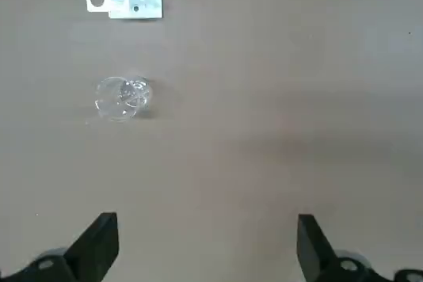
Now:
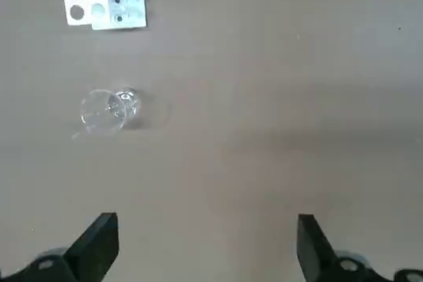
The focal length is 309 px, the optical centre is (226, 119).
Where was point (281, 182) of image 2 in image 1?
[286, 178]
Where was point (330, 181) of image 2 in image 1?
[334, 179]
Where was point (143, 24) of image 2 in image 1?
[159, 16]
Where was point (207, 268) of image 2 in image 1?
[208, 260]
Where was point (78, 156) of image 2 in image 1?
[87, 142]
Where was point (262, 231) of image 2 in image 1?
[264, 226]
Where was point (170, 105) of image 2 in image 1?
[181, 97]
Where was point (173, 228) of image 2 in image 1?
[176, 218]
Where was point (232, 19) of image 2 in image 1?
[247, 15]
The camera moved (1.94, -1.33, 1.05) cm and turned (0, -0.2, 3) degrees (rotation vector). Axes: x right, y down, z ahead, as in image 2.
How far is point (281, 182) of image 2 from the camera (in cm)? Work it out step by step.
In image 1: (286, 178)
Lens distortion: small
Corrected for the turn = (286, 178) rotated by (0, 0.2, -3) degrees = (290, 175)
Shift in x = 290 - 281 = 9 px, too small to triangulate
Depth: about 62.7 cm
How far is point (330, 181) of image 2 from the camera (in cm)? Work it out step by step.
In image 1: (334, 179)
Lens distortion: small
Corrected for the turn = (334, 179) rotated by (0, 0.2, -3) degrees = (338, 173)
Shift in x = 338 - 330 = 8 px, too small to triangulate
Depth: about 62.3 cm
